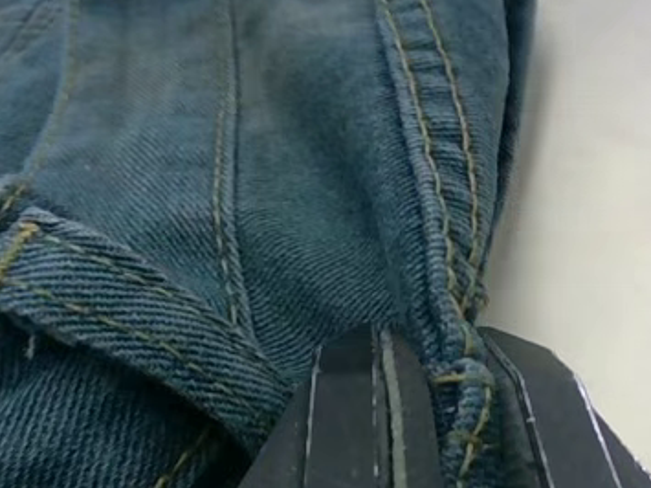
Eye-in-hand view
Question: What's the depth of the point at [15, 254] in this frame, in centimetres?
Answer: About 8.9 cm.

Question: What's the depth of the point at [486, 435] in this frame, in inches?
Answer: About 2.7 in.

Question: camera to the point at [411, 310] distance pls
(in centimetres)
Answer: About 8.9 cm.

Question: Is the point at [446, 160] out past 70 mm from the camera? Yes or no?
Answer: Yes.

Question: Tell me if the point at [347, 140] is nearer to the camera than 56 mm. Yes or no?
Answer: No.

